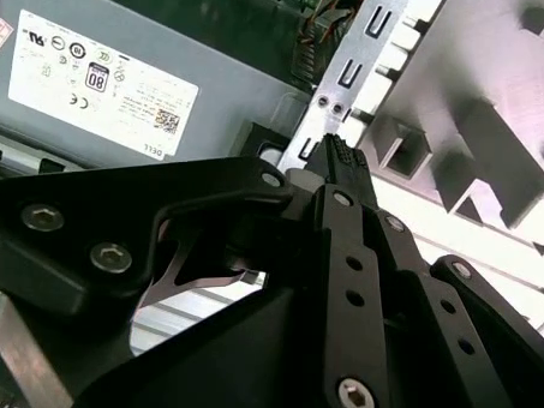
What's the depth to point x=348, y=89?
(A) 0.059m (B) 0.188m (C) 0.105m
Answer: B
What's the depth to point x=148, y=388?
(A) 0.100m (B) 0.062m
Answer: B
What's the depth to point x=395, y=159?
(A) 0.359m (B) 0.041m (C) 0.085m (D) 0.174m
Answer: A
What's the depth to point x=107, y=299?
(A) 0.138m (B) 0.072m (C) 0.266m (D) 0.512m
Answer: B
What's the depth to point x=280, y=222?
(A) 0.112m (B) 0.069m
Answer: A
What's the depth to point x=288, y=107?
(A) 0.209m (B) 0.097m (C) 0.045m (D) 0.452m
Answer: A
